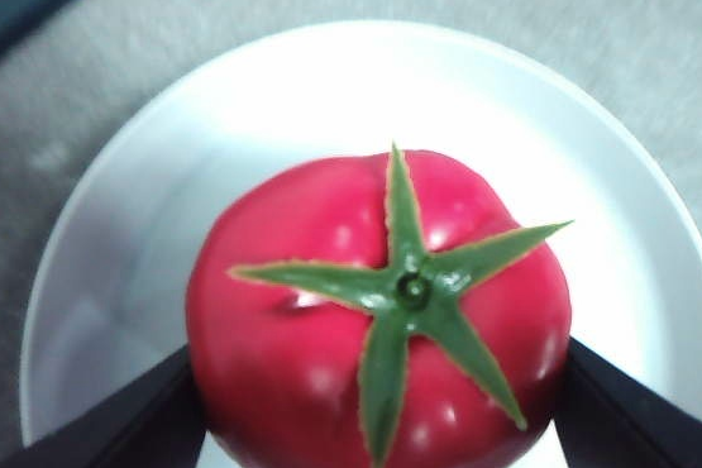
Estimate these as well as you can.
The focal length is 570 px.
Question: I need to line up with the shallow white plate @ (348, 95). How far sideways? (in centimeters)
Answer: 1.2 cm to the left

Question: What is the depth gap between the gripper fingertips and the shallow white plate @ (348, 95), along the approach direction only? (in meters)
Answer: 0.084 m

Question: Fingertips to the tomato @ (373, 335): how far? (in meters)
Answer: 0.021 m

